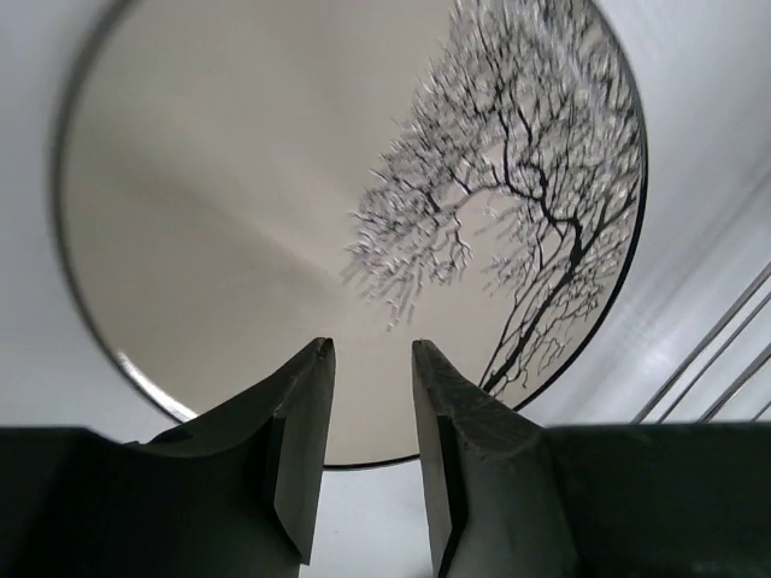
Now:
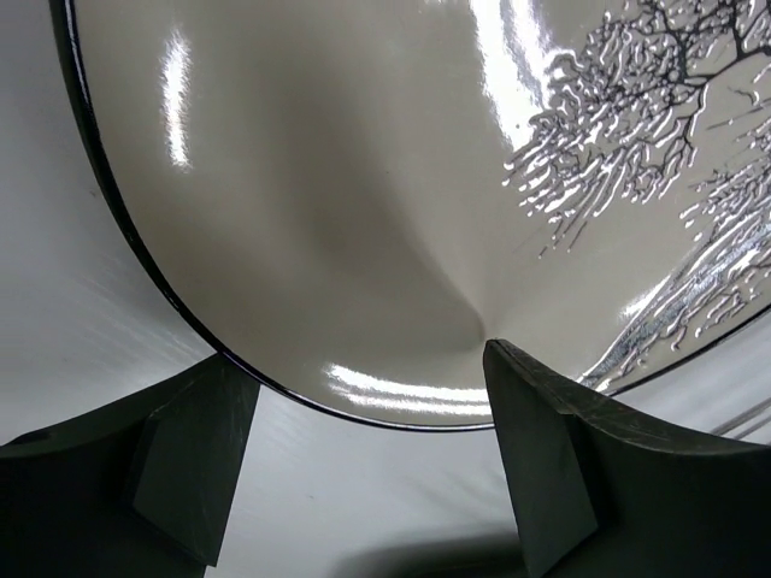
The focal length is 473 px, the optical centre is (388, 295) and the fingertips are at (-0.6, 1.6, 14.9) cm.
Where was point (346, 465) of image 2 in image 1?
[355, 503]
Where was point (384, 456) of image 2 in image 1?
[384, 492]
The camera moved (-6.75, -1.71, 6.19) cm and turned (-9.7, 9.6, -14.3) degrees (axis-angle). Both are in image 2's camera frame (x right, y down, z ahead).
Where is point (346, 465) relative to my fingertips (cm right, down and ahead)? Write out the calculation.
Match in image 1: (355, 503)
Lens distortion: small
Corrected for the turn = (355, 503) rotated by (9.7, -9.6, 14.3) degrees = (238, 395)
Disparity in x = 238 - 346 = -108 px
Pixels from centre = 238 - 388 = -150 px
Depth = (focal length * move right - pixels from centre * move ahead) / disparity = (473 * (-6.75) - (-150) * 6.19) / (-108) = (-3192.75 - (-928.5)) / (-108) = -2264.25 / (-108) = 21.0 cm
Right of the camera = (x - centre x) * depth / focal length = (346 - 388) * 21.0 / 473 = -1.9 cm
Down from the camera = (y - centre y) * depth / focal length = (465 - 295) * 21.0 / 473 = 7.5 cm
From the fingertips = (right, down, depth) - fingertips = (-1.9, 7.5, 21.0) - (-0.6, 1.6, 14.9) = (-1.3, 5.9, 6.1) cm
Between the fingers? no
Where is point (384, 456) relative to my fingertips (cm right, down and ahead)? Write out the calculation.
Match in image 1: (384, 492)
Lens distortion: small
Corrected for the turn = (384, 492) rotated by (9.7, -9.6, 14.3) degrees = (269, 391)
Disparity in x = 269 - 384 = -115 px
Pixels from centre = 269 - 388 = -119 px
Depth = (focal length * move right - pixels from centre * move ahead) / disparity = (473 * (-6.75) - (-119) * 6.19) / (-115) = (-3192.75 - (-736.61)) / (-115) = -2456.14 / (-115) = 21.4 cm
Right of the camera = (x - centre x) * depth / focal length = (384 - 388) * 21.4 / 473 = -0.2 cm
Down from the camera = (y - centre y) * depth / focal length = (456 - 295) * 21.4 / 473 = 7.3 cm
From the fingertips = (right, down, depth) - fingertips = (-0.2, 7.3, 21.4) - (-0.6, 1.6, 14.9) = (0.4, 5.7, 6.5) cm
Between the fingers? no
